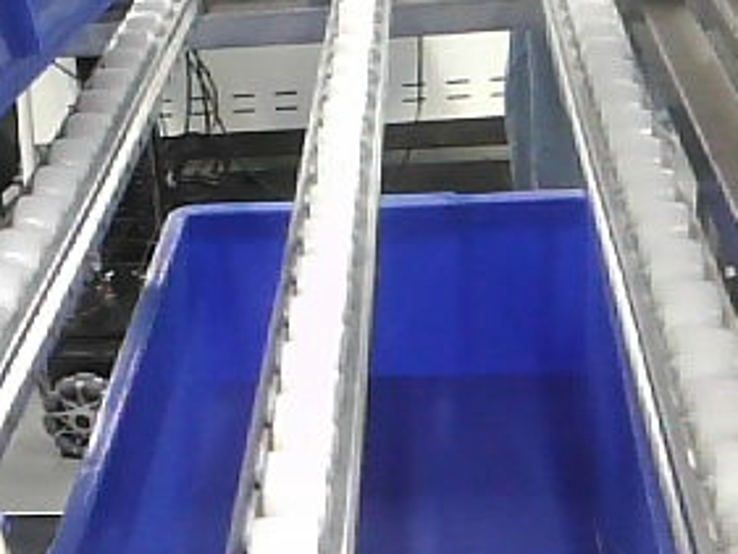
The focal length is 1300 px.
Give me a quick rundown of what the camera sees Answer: Three metal-railed tracks with white rollers run away from the camera, above a large blue bin that looks empty. Part of another blue object shows at the top left. Behind are dark cables, a white panel with slots, and a black wheel with rollers at the lower left.
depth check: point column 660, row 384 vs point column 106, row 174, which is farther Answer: point column 106, row 174
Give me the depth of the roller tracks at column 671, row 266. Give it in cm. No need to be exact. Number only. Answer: 56
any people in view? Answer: No, nobody visible.
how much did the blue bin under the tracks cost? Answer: Can't tell from the photo.
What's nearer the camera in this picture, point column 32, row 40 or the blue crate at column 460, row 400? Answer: point column 32, row 40
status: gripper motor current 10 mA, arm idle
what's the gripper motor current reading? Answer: The gripper motor current is 10 mA.
